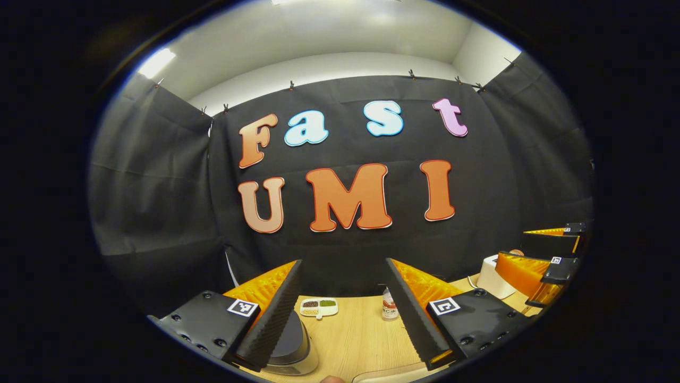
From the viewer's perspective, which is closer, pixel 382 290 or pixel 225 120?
pixel 382 290

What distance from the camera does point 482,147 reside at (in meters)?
0.63

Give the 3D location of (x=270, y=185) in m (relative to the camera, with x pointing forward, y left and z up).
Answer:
(0.836, 0.366, 0.040)

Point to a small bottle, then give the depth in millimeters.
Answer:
(389, 306), 407 millimeters

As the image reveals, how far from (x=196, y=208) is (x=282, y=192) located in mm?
590

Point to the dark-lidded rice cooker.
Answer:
(289,340)

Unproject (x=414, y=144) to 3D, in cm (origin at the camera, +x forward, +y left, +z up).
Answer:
(70.7, -34.1, 25.1)

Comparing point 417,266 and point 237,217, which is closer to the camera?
point 417,266

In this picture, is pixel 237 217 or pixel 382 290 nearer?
pixel 382 290

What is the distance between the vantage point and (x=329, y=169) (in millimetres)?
768

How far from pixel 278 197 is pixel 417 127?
799 millimetres

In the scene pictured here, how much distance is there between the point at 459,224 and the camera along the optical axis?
0.64m

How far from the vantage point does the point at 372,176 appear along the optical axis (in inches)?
28.48

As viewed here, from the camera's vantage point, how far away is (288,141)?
33.27 inches

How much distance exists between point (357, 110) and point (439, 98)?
0.49m

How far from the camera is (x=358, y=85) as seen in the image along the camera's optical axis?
0.80 metres

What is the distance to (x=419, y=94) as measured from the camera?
0.72 meters

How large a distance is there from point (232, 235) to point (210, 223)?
178mm

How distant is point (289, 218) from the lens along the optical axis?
0.81 metres
